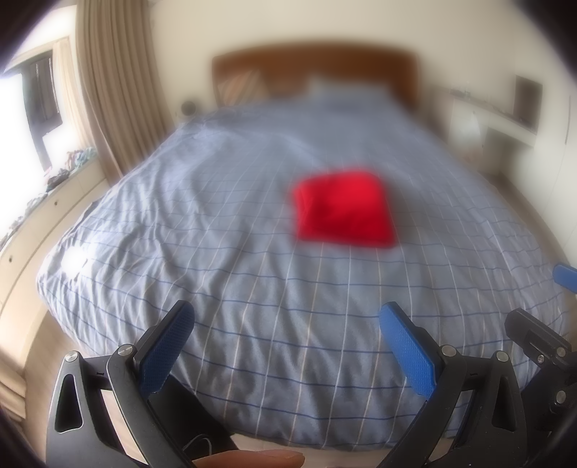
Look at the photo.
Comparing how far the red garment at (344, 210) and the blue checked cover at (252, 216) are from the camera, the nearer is the red garment.
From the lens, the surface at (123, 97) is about 1.30 m away.
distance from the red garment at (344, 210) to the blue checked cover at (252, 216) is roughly 0.19 m
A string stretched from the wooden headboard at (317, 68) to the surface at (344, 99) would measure 0.45 m.
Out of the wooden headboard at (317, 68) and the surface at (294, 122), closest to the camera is the surface at (294, 122).
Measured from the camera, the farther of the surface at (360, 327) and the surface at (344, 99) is the surface at (344, 99).
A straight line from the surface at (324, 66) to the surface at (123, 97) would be 1.78 m long.
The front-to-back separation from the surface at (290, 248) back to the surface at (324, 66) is 0.96 m.
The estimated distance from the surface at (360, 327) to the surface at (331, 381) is 0.08 m.
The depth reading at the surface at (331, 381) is 0.24 m.
